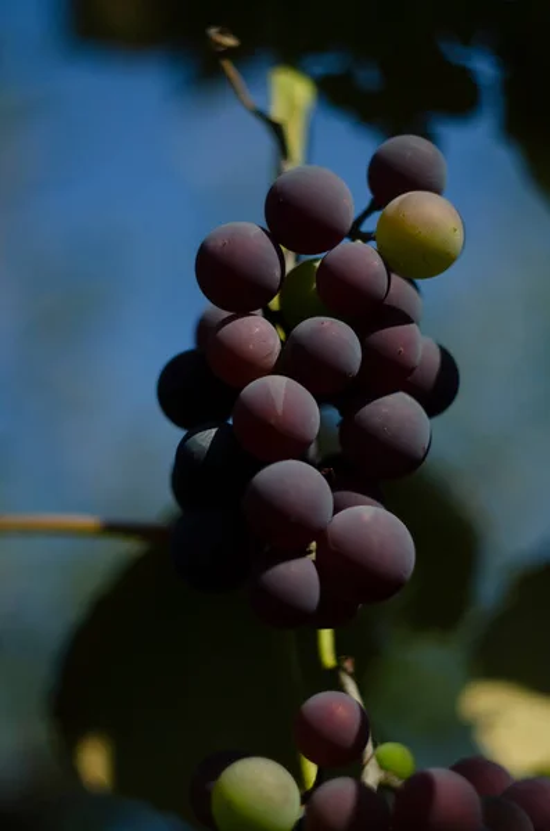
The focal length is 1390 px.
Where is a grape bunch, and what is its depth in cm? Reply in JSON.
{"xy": [299, 373], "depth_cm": 23.3}
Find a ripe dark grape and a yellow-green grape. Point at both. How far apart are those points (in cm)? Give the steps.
Ripe dark grape: at (366, 554), depth ≈ 21.9 cm
Yellow-green grape: at (420, 234), depth ≈ 24.0 cm
Offset in the image plane ≈ 5.4 cm
Depth offset = 24.0 - 21.9 = 2.1 cm
Total distance = √(offset in the image plane² + depth offset²) = √(5.4² + 2.1²) = 5.8 cm
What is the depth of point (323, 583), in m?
0.23
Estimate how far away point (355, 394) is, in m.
0.24
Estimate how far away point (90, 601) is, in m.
0.32
